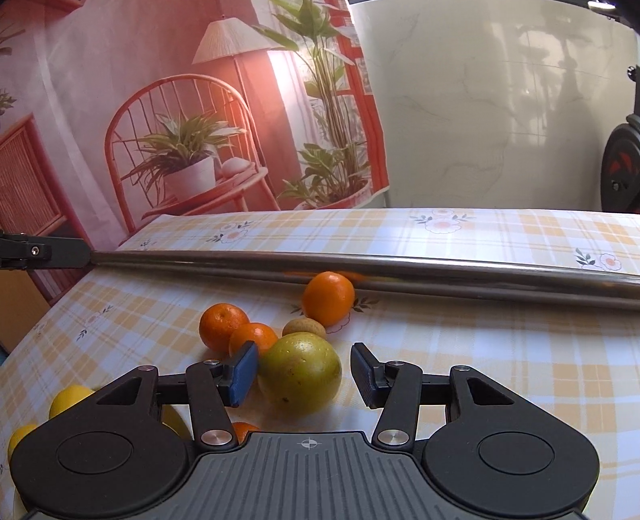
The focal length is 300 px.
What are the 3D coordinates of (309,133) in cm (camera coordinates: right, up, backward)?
(-2.9, 39.5, -87.9)

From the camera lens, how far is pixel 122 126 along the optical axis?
21.75 inches

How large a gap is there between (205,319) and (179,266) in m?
0.149

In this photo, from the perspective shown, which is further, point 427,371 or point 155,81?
point 155,81

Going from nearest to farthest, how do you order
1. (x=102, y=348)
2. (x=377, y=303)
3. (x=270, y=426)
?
(x=270, y=426)
(x=377, y=303)
(x=102, y=348)

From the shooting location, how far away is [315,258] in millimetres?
243

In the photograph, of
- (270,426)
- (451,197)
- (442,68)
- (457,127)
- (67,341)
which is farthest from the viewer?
(451,197)

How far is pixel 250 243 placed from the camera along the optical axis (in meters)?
0.363

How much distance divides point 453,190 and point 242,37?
0.999 meters

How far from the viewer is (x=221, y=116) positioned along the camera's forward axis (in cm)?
70.0

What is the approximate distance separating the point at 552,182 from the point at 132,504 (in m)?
1.441

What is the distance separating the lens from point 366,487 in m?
0.042

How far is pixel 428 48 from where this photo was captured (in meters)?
0.884

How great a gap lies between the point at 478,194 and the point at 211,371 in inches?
51.96

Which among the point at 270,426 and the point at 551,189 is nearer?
the point at 270,426

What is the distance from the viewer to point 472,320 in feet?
0.602

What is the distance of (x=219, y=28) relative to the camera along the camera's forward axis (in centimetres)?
59.2

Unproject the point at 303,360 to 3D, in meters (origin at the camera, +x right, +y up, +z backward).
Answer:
(-0.006, -0.041, -0.118)

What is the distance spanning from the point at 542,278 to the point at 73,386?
328 millimetres

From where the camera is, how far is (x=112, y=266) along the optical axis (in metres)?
0.422

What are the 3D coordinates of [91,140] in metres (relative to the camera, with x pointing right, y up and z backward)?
(-0.531, 0.295, -0.515)

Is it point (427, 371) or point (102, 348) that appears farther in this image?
point (102, 348)

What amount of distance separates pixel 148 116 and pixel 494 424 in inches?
31.57
